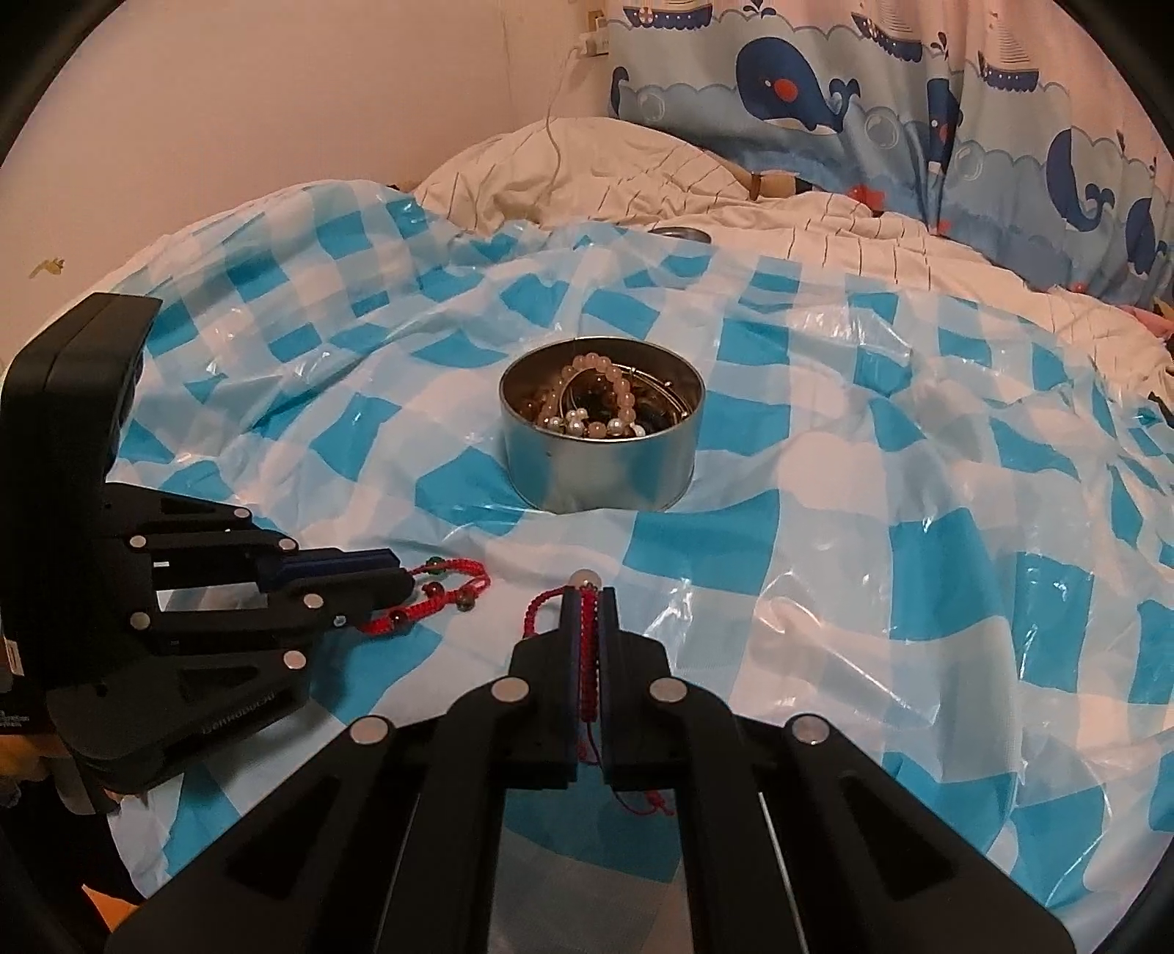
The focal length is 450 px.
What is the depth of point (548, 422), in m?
0.202
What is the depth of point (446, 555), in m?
0.192
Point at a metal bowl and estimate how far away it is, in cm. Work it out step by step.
Location: (556, 472)
Endpoints: (503, 427), (700, 422)
Size in pixels = sqrt((700 - 503)^2 + (427 - 422)^2) = 197 px
Actual size ≈ 8.6 cm
Distance = focal length * actual size / size in pixels = 450 * 8.6 / 197 = 19.6 cm
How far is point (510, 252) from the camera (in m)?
0.543
